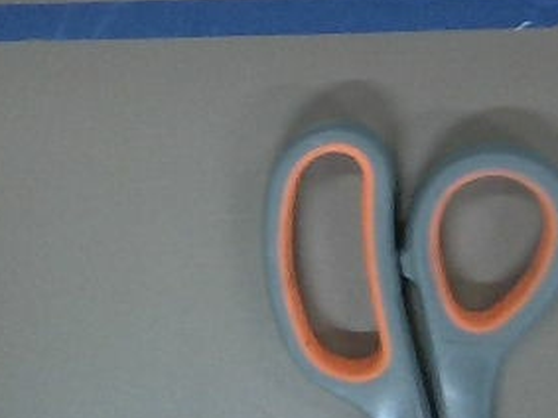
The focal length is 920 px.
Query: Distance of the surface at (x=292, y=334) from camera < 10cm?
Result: no
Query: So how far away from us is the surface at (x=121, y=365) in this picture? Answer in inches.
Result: 10.4in
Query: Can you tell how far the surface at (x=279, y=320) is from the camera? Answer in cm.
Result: 24.8cm
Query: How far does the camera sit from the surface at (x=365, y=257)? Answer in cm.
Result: 24.7cm
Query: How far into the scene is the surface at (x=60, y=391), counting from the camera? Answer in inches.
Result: 10.5in
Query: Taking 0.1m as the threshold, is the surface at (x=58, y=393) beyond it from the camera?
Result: yes
